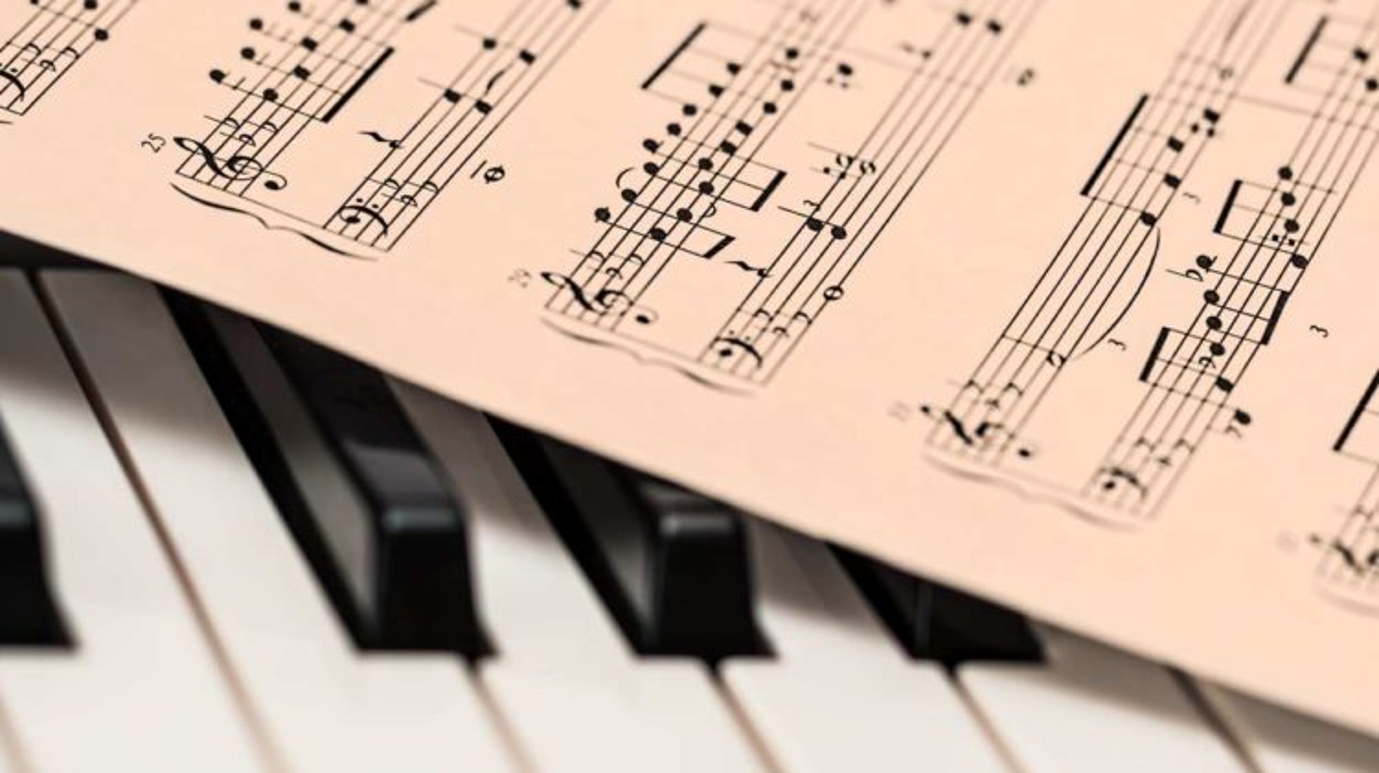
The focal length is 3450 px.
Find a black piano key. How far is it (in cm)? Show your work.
Pixel: (379, 470)
Endpoints: (170, 293), (467, 654)
Span in the image = √((467 - 170)² + (654 - 293)²) = 467 px
True span ≈ 4.2 cm
Depth = focal length × true span / span in the image = 3450 × 4.2 / 467 = 31.0 cm
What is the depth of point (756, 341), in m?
0.324
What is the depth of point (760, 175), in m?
0.343
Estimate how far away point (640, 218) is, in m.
0.335
